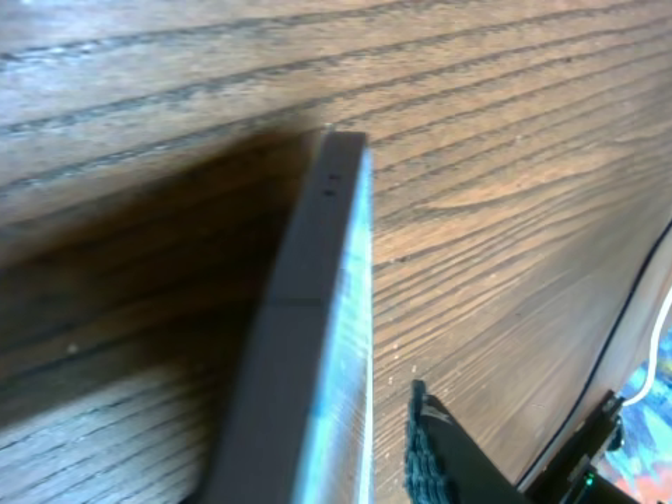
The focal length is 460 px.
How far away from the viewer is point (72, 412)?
8.4 centimetres

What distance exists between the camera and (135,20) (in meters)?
0.065

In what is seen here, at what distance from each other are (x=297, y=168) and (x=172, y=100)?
0.028 meters

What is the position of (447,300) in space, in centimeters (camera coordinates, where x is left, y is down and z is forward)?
(-4.0, 1.7, 16.0)

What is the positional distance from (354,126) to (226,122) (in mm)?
30

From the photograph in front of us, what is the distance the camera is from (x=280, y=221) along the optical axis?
0.317 ft

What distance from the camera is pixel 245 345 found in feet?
0.343

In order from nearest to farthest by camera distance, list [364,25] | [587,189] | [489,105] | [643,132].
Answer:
[364,25], [489,105], [587,189], [643,132]

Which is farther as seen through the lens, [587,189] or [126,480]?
[587,189]

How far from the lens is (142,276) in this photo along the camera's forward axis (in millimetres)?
82

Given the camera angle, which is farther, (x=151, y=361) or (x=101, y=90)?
(x=151, y=361)

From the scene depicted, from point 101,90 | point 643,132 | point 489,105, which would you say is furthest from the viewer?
point 643,132

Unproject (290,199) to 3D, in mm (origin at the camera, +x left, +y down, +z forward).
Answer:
(9, -11, 96)

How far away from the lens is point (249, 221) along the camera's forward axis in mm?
91

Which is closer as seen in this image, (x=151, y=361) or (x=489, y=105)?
(x=151, y=361)

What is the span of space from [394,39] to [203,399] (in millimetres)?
89

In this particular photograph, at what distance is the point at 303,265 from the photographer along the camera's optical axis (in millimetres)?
67

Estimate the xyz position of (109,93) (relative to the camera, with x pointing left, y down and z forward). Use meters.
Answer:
(0.032, -0.023, 0.067)

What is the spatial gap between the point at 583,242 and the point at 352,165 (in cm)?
19.9

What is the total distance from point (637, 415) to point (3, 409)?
1190 millimetres

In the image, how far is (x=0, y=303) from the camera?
0.227ft

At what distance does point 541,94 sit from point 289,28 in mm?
100

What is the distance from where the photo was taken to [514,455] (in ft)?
1.101
